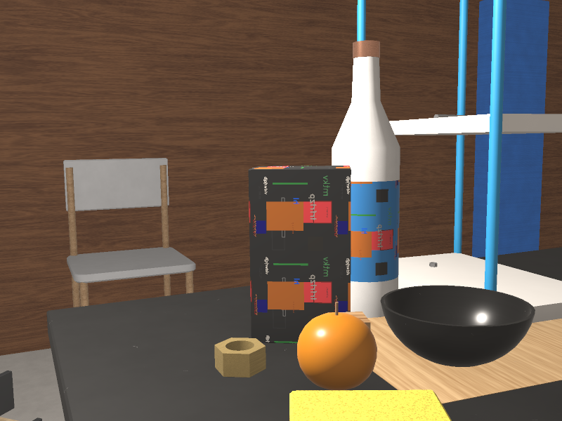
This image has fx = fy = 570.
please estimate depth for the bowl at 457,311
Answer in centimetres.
About 56.7 cm.
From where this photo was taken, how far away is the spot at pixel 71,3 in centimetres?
About 247.3 cm.
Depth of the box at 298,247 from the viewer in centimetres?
About 54.0 cm.
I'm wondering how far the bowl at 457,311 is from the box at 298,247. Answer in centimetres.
About 17.3 cm.
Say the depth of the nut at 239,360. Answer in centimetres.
About 47.3 cm.
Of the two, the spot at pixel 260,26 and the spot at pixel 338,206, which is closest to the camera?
The spot at pixel 338,206.
